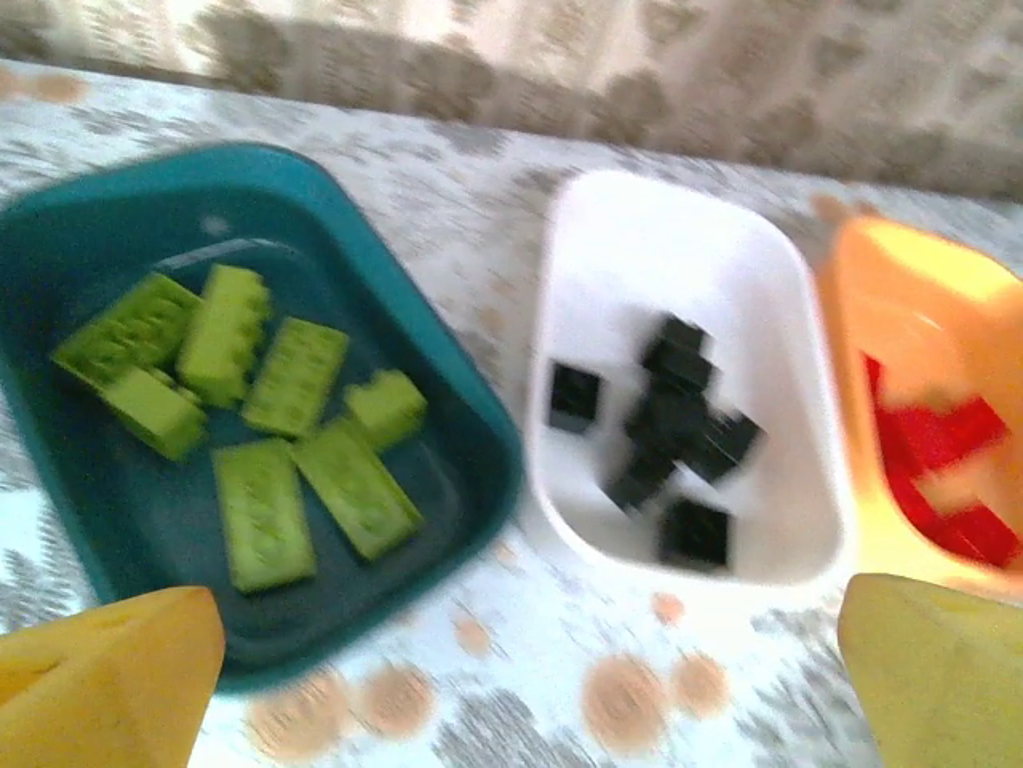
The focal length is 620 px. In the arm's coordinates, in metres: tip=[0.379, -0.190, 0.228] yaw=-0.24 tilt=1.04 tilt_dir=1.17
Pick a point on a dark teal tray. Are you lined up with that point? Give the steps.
Dark teal tray: pixel (139, 516)
Where the gripper would land if lowered vertically: (395, 721)
Gap right in the picture ≈ -0.121 m
Gap up in the picture ≈ 0.077 m
Picture right, in the arm's axes = (cos(yaw), sin(yaw)) = (cos(-0.24), sin(-0.24)) = (0.971, -0.238)
Picture up, in the arm's axes = (-sin(yaw), cos(yaw)) = (0.238, 0.971)
Move = gap right × picture right + gap up × picture up = -0.121 × (0.971, -0.238) + 0.077 × (0.238, 0.971) = (-0.099, 0.104) m
Target = tip + move = (0.379, -0.190) + (-0.099, 0.104) = (0.280, -0.086) m
Length of the move = √((-0.099)² + 0.104²) = 0.144 m
Lined up (within 0.02 m)? 0.144 ≥ 0.02, so no
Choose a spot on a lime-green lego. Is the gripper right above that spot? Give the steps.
Lime-green lego: pixel (267, 540)
Where the gripper would land if lowered vertically: (395, 721)
Gap right in the picture ≈ -0.064 m
Gap up in the picture ≈ 0.069 m
Picture right, in the arm's axes = (cos(yaw), sin(yaw)) = (cos(-0.24), sin(-0.24)) = (0.971, -0.238)
Picture up, in the arm's axes = (-sin(yaw), cos(yaw)) = (0.238, 0.971)
Move = gap right × picture right + gap up × picture up = -0.064 × (0.971, -0.238) + 0.069 × (0.238, 0.971) = (-0.046, 0.082) m
Target = tip + move = (0.379, -0.190) + (-0.046, 0.082) = (0.333, -0.108) m
Length of the move = √((-0.046)² + 0.082²) = 0.094 m
Lined up (within 0.02 m)? 0.094 ≥ 0.02, so no
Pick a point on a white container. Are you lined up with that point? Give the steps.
White container: pixel (641, 248)
Where the gripper would land if lowered vertically: (395, 721)
Gap right in the picture ≈ 0.133 m
Gap up in the picture ≈ 0.281 m
Picture right, in the arm's axes = (cos(yaw), sin(yaw)) = (cos(-0.24), sin(-0.24)) = (0.971, -0.238)
Picture up, in the arm's axes = (-sin(yaw), cos(yaw)) = (0.238, 0.971)
Move = gap right × picture right + gap up × picture up = 0.133 × (0.971, -0.238) + 0.281 × (0.238, 0.971) = (0.196, 0.241) m
Target = tip + move = (0.379, -0.190) + (0.196, 0.241) = (0.575, 0.051) m
Length of the move = √(0.196² + 0.241²) = 0.311 m
Lined up (within 0.02 m)? 0.311 ≥ 0.02, so no
